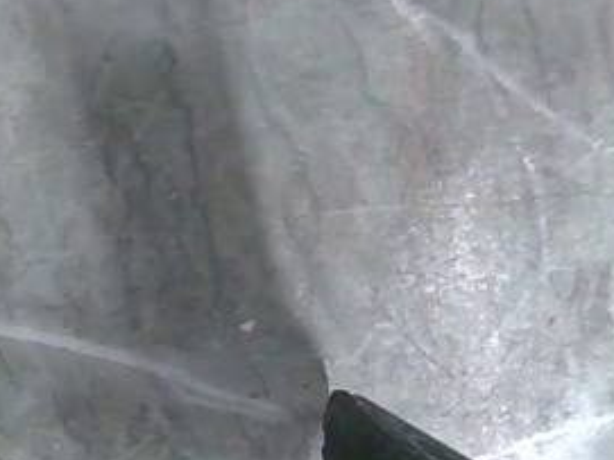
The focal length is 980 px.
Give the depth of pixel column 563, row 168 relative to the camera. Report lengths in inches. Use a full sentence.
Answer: Looking through the camera, pixel column 563, row 168 is about 6.3in away.
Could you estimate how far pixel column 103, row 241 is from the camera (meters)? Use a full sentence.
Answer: Along the camera's viewing axis, pixel column 103, row 241 is 0.148m out.
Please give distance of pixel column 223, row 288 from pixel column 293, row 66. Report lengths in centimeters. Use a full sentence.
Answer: Measured point to point, pixel column 223, row 288 and pixel column 293, row 66 are 3.5cm apart.
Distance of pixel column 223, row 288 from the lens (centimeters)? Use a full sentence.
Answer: From the lens, pixel column 223, row 288 is about 15.3cm away.
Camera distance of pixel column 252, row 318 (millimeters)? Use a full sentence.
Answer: The depth of pixel column 252, row 318 is 155mm.
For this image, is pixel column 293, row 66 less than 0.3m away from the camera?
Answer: yes
